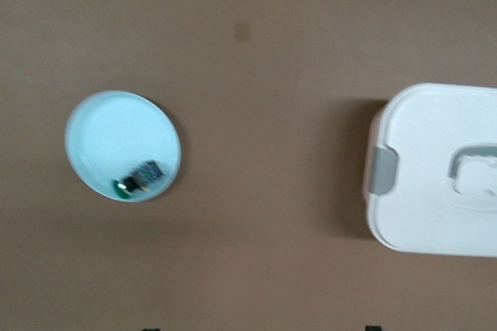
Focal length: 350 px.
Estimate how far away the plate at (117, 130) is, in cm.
56.3
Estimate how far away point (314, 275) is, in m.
0.679
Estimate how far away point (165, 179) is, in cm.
60.5
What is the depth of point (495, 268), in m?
0.694
